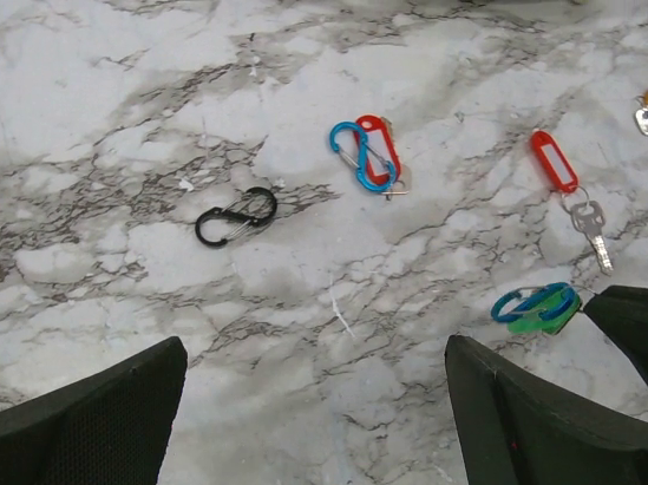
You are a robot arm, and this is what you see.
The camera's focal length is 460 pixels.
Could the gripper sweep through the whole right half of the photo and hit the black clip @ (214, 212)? no
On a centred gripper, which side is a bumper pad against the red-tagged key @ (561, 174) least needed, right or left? left
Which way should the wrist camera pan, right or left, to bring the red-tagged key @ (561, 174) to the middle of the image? right
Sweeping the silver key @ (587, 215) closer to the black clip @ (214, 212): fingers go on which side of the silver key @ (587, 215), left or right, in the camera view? right
